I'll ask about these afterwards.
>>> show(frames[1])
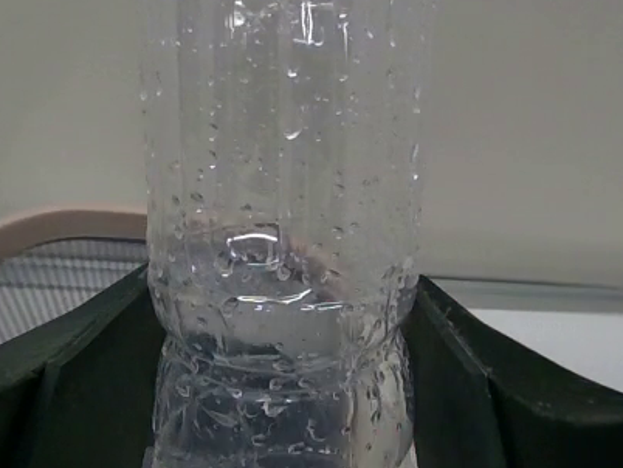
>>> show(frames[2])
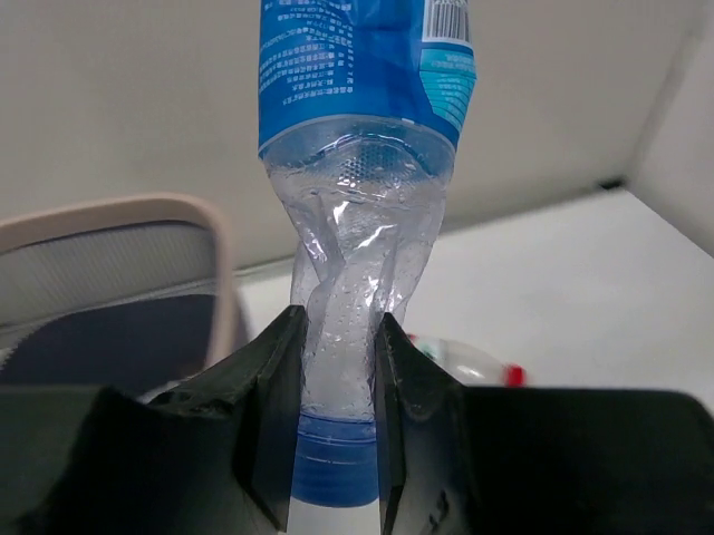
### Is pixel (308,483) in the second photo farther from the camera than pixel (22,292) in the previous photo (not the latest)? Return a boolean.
false

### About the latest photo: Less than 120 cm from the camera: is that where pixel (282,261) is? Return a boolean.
true

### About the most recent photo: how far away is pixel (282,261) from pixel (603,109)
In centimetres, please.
58.9 cm

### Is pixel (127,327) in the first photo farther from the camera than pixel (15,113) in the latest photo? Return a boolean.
false

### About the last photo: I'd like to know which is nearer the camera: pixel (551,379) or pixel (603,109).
pixel (551,379)

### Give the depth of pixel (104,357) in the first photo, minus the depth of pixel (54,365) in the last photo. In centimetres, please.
-32.5 cm

